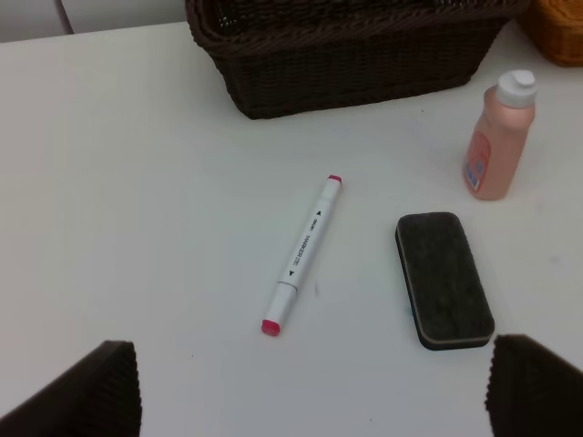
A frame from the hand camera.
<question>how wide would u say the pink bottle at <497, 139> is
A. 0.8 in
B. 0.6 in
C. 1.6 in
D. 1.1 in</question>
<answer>C</answer>
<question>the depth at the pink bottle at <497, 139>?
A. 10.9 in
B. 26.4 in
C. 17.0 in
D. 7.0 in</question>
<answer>C</answer>
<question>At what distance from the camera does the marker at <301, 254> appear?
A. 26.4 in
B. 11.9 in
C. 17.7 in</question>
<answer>C</answer>
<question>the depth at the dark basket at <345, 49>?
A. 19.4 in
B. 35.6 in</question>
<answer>A</answer>
